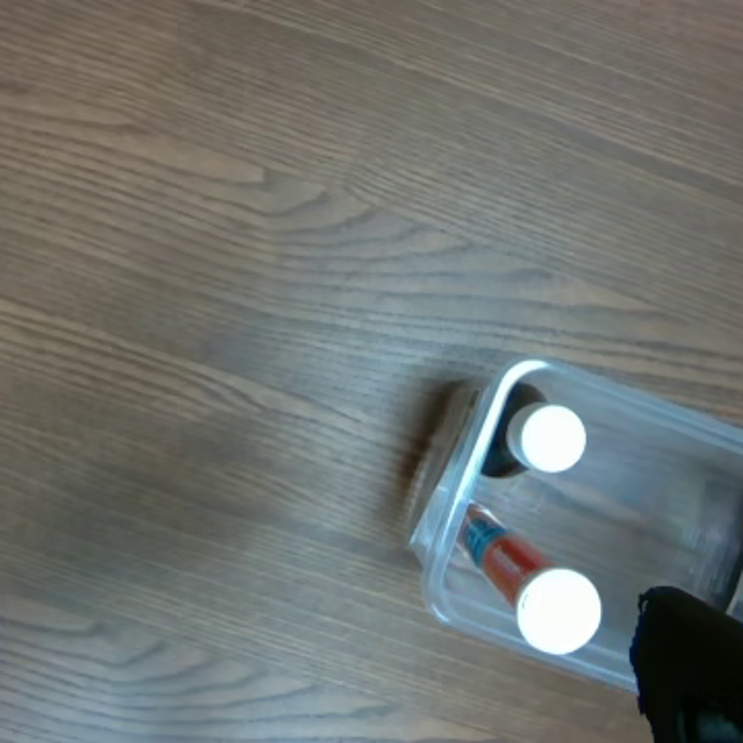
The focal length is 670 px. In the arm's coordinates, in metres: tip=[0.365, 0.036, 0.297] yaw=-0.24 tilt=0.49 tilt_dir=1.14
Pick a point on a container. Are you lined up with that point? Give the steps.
Container: pixel (647, 517)
Going straight down, the gripper lands at: (258, 442)
Gap right in the picture: about 0.243 m
Gap up in the picture: about -0.048 m
Picture right, in the arm's axes = (cos(yaw), sin(yaw)) = (cos(-0.24), sin(-0.24)) = (0.971, -0.238)
Picture up, in the arm's axes = (-sin(yaw), cos(yaw)) = (0.238, 0.971)
Move = gap right * picture right + gap up * picture up = 0.243 * (0.971, -0.238) + (-0.048) * (0.238, 0.971) = (0.225, -0.104) m
Target = tip + move = (0.365, 0.036) + (0.225, -0.104) = (0.590, -0.068) m
Length of the move = sqrt(0.225^2 + (-0.104)^2) = 0.248 m
Lined up (within 0.02 m)? 0.248 >= 0.02, so no
